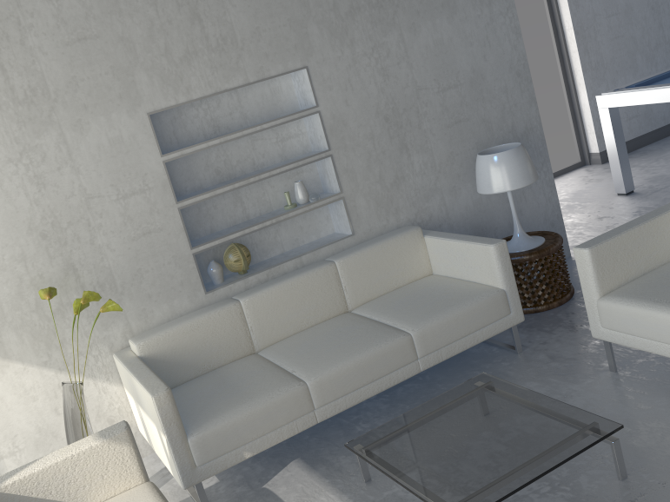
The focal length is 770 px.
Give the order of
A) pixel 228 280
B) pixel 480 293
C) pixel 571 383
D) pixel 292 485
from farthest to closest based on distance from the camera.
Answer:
pixel 228 280, pixel 480 293, pixel 571 383, pixel 292 485

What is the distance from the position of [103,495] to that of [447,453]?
4.21 feet

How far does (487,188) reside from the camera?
14.3 feet

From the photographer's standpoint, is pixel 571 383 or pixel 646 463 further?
pixel 571 383

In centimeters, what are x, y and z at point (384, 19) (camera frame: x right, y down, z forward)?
(28, -132, 437)

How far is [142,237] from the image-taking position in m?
3.86

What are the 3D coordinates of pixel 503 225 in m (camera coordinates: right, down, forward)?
(1.06, -0.16, 4.90)

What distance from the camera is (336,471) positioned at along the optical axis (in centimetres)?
336

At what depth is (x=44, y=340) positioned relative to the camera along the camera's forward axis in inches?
145

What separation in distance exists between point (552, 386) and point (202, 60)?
2330 millimetres

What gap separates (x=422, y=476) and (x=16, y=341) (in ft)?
6.70

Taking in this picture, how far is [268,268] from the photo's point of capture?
4.19 metres

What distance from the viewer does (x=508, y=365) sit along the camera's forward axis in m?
3.89

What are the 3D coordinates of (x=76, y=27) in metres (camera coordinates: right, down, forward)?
(-1.24, -1.07, 3.61)

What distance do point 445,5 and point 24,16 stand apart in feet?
7.80

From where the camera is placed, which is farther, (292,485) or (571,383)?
(571,383)

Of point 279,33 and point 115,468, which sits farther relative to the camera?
point 279,33

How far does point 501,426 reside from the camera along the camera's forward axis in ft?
9.76

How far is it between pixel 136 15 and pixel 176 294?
56.1 inches

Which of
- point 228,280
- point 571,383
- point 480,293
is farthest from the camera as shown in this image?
point 228,280

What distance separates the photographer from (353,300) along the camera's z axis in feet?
13.7

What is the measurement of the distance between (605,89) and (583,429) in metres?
5.32

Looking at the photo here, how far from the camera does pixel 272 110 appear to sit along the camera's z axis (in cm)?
434
